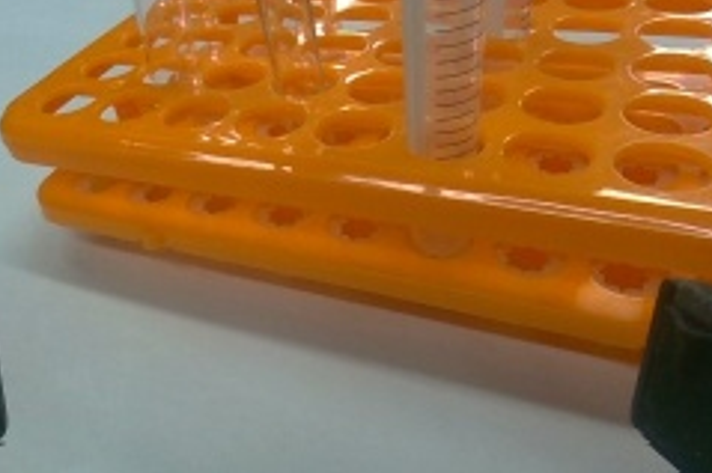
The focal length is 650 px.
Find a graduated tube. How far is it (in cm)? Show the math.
Location: (451, 55)
Edge pixels: (406, 56), (484, 56)
Size in the image = 484 - 406 = 78 px
Real size ≈ 1.6 cm
Distance = focal length × real size / size in the image = 650 × 1.6 / 78 = 13.3 cm
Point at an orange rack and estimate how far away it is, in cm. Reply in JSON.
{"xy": [564, 177], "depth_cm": 13.3}
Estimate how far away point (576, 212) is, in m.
0.130
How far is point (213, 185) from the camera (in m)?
0.167
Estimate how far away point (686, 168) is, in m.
0.135
